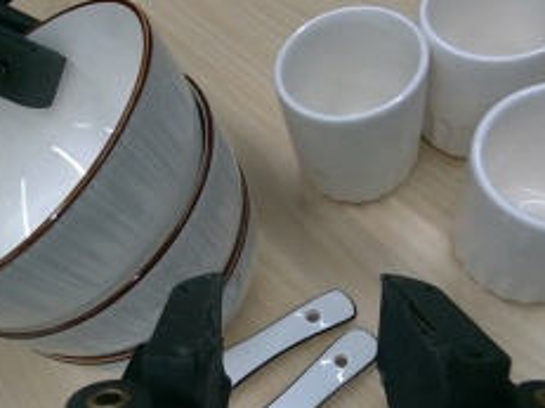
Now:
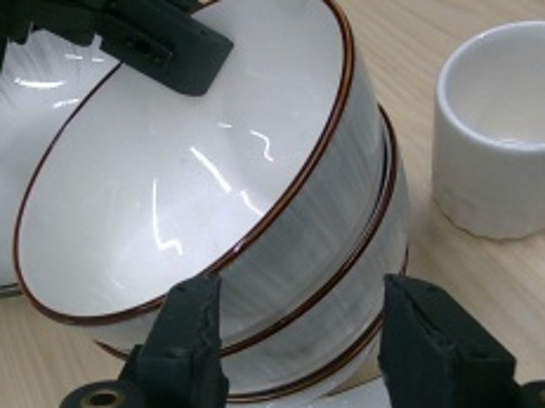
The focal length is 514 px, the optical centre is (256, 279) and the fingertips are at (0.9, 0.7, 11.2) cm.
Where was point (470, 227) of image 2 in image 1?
[331, 194]
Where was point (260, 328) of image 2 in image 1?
[113, 291]
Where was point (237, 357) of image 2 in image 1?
[92, 321]
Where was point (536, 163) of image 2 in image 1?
[359, 131]
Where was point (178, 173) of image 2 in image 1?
[44, 171]
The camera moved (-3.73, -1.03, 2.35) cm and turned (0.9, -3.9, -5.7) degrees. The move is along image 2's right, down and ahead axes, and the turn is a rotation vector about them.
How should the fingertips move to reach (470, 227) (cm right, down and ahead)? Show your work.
In image 1: (331, 194)
Lens distortion: small
Without the rotation = (331, 194) rotated by (-0.9, 3.9, 5.7) degrees = (375, 211)
Disparity in x = 375 - 470 = -95 px
Pixels from centre = 375 - 256 = 119 px
Depth = (focal length * move right - pixels from centre * move ahead) / disparity = (514 * (-3.73) - 119 * 2.35) / (-95) = (-1917.22 - 279.65) / (-95) = -2196.87 / (-95) = 23.1 cm
Right of the camera = (x - centre x) * depth / focal length = (470 - 256) * 23.1 / 514 = 9.6 cm
Down from the camera = (y - centre y) * depth / focal length = (227 - 279) * 23.1 / 514 = -2.3 cm
Offset = (right, down, depth) - fingertips = (9.6, -2.3, 23.1) - (0.9, 0.7, 11.2) = (8.7, -3.0, 11.9) cm
Would the fingertips close on that exact spot? no
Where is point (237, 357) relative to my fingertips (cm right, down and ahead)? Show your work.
In image 1: (92, 321)
Lens distortion: small
Without the rotation = (92, 321) rotated by (-0.9, 3.9, 5.7) degrees = (126, 314)
Disparity in x = 126 - 237 = -111 px
Pixels from centre = 126 - 256 = -130 px
Depth = (focal length * move right - pixels from centre * move ahead) / disparity = (514 * (-3.73) - (-130) * 2.35) / (-111) = (-1917.22 - (-305.5)) / (-111) = -1611.72 / (-111) = 14.5 cm
Right of the camera = (x - centre x) * depth / focal length = (237 - 256) * 14.5 / 514 = -0.5 cm
Down from the camera = (y - centre y) * depth / focal length = (357 - 279) * 14.5 / 514 = 2.2 cm
Offset = (right, down, depth) - fingertips = (-0.5, 2.2, 14.5) - (0.9, 0.7, 11.2) = (-1.4, 1.5, 3.3) cm
Would the fingertips close on that exact spot? no
